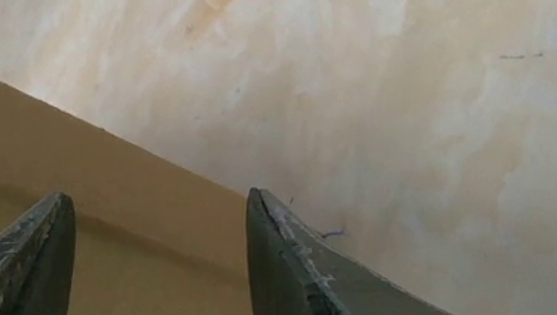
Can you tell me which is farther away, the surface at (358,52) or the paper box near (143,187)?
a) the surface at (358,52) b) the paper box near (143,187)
a) the surface at (358,52)

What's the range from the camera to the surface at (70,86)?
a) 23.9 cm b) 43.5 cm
b) 43.5 cm

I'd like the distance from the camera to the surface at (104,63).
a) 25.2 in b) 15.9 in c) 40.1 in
b) 15.9 in

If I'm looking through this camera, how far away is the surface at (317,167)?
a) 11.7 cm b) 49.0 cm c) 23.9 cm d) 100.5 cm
c) 23.9 cm

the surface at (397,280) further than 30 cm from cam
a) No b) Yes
a) No

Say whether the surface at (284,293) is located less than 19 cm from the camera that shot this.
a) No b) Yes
b) Yes

